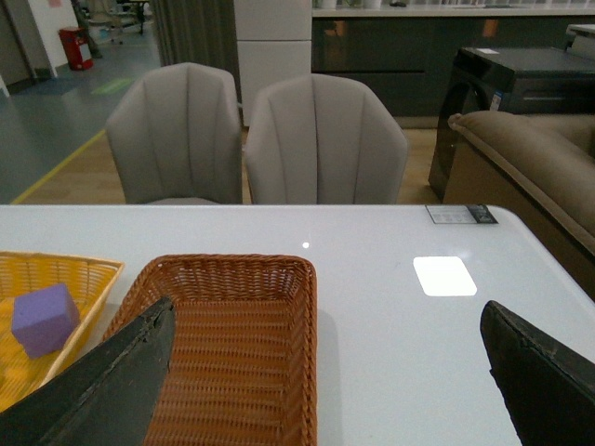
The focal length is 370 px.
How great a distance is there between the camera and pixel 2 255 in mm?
559

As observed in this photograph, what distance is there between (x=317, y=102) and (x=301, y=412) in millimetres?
848

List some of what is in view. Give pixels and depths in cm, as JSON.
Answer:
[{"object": "brown basket", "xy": [224, 269], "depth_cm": 54.8}]

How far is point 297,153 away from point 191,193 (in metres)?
0.473

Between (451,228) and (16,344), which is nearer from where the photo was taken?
(16,344)

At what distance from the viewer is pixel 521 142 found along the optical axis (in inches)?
48.28

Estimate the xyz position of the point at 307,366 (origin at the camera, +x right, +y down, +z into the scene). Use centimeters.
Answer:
(1.0, 15.0, 39.8)

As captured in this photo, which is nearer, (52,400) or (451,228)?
(52,400)

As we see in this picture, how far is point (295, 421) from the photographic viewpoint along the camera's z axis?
14.50 inches

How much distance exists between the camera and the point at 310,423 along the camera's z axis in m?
0.347

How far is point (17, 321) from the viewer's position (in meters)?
0.454

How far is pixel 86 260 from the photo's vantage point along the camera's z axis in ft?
1.827

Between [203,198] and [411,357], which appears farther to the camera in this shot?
[203,198]

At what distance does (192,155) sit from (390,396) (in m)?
1.023

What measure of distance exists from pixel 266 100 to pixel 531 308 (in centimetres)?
79.1

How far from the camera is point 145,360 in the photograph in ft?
0.270

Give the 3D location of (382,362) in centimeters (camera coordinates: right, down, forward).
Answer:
(11.1, 17.8, 48.4)

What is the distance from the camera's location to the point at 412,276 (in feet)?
2.098
